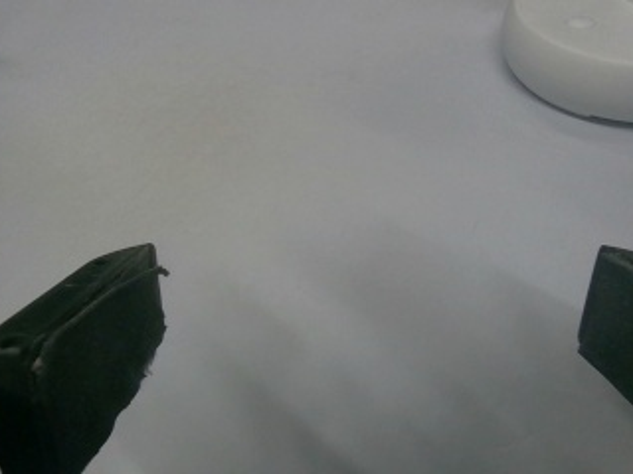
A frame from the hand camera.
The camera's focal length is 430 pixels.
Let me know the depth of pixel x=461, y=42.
23.8 cm
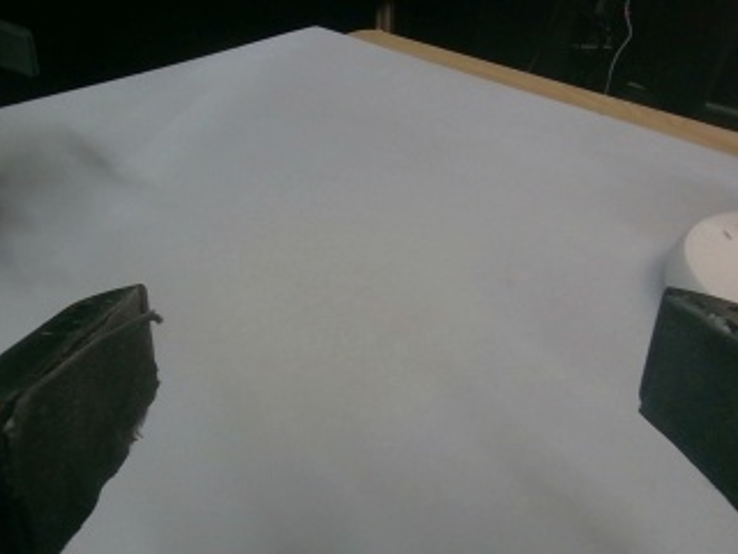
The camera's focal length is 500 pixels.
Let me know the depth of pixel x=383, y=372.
23.6 cm
